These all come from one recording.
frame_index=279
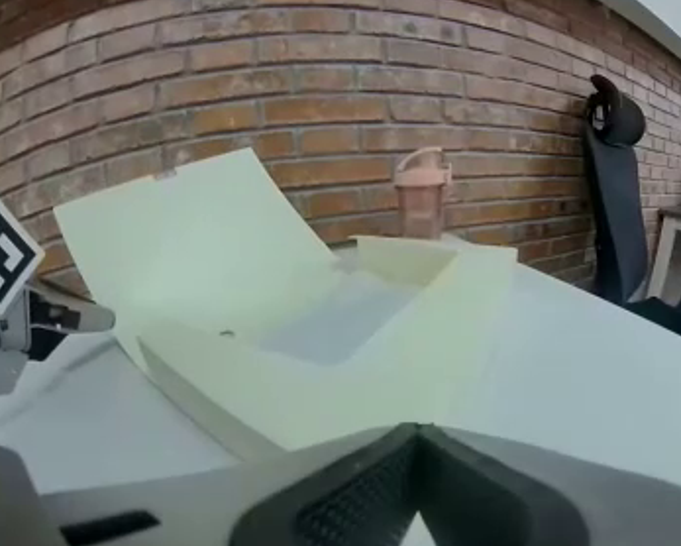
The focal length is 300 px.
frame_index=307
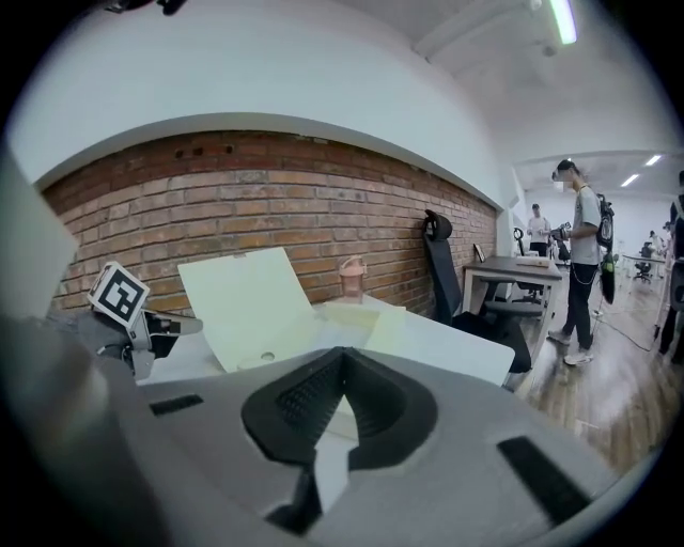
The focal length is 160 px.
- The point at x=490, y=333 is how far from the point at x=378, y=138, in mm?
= 1221
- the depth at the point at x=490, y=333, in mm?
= 744
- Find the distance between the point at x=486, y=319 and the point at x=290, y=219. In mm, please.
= 1280
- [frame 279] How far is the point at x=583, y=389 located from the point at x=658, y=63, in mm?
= 1427
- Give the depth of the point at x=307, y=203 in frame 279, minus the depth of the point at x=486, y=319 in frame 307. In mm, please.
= -251
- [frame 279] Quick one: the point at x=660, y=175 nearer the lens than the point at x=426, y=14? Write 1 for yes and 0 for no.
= 0
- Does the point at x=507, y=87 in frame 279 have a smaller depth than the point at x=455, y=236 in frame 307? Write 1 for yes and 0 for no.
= 1
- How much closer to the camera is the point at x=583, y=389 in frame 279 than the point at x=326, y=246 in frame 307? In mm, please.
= 489
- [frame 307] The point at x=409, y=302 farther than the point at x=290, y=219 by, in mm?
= 366
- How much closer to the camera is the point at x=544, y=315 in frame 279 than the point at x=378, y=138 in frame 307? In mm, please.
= 307
